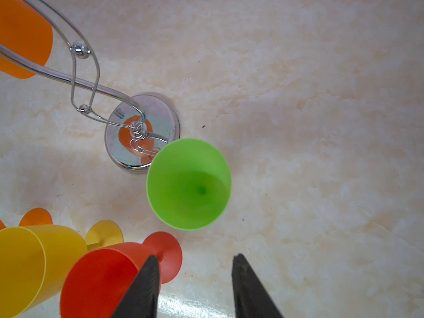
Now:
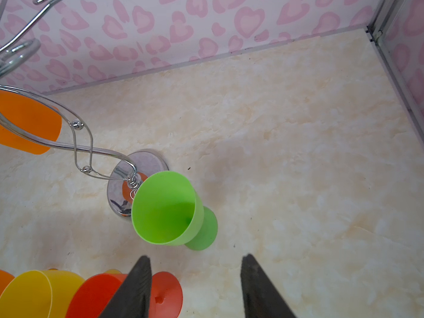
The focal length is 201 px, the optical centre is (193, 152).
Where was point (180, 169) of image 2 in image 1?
[193, 125]
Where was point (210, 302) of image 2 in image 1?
[210, 269]
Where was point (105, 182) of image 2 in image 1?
[103, 124]
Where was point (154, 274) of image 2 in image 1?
[153, 232]
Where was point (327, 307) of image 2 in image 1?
[327, 292]
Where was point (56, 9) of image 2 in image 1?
out of view
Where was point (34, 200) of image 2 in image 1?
[15, 128]
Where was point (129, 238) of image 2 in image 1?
[128, 191]
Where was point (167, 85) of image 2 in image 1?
[186, 14]
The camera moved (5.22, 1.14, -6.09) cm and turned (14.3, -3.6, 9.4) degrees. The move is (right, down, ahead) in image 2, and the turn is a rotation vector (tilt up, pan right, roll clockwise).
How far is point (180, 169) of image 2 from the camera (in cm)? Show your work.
Same point in image 1: (193, 125)
Lens distortion: small
With the camera's turn undone = (193, 125) rotated by (-14.3, 3.6, -9.4) degrees = (205, 175)
Disparity in x = 205 - 180 = 25 px
Pixels from centre = 205 - 193 = 12 px
Depth = (focal length * move right - pixels from centre * move ahead) / disparity = (201 * 5.22 - 12 * (-6.09)) / 25 = (1049.22 - (-73.08)) / 25 = 1122.3 / 25 = 44.9 cm
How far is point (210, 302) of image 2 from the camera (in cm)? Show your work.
Same point in image 1: (210, 269)
Lens distortion: small, but non-square pixels can throw off triangulation
Estimated depth ~ 32.7 cm
